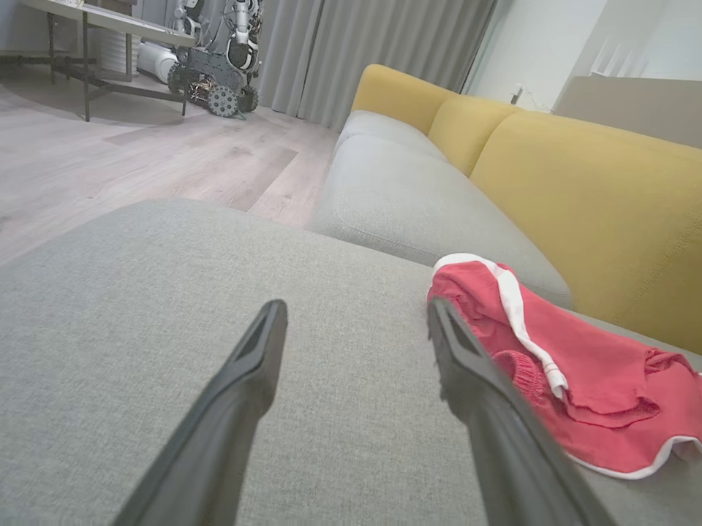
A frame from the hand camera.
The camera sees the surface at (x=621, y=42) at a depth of 1.561 meters.
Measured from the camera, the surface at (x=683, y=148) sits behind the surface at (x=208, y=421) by 0.655 meters.
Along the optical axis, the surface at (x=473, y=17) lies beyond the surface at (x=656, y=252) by 2.421 meters.
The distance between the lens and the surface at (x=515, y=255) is 0.756 meters.
